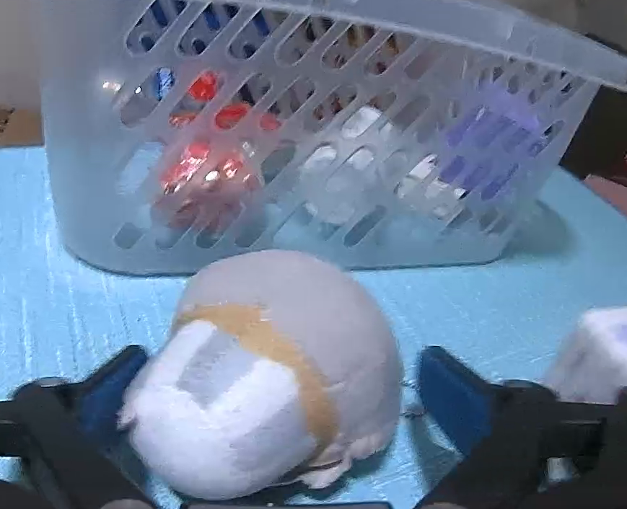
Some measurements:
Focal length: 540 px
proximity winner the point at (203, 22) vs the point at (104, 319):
point at (203, 22)
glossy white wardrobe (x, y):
Not visible
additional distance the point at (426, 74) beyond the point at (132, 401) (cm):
6.9
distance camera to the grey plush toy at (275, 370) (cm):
11.9
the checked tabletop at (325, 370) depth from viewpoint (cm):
Not in frame
